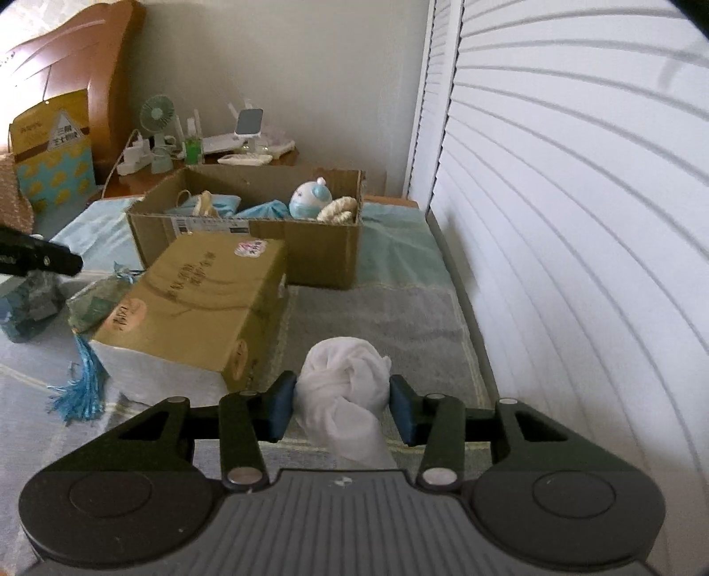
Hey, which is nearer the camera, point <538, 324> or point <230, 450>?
point <230, 450>
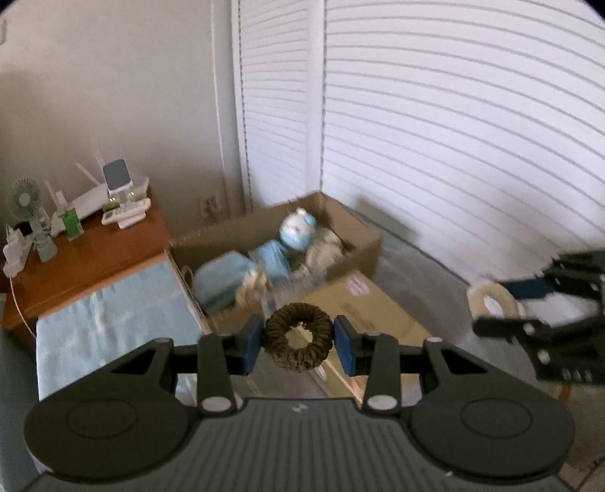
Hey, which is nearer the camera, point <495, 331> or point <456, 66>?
point <495, 331>
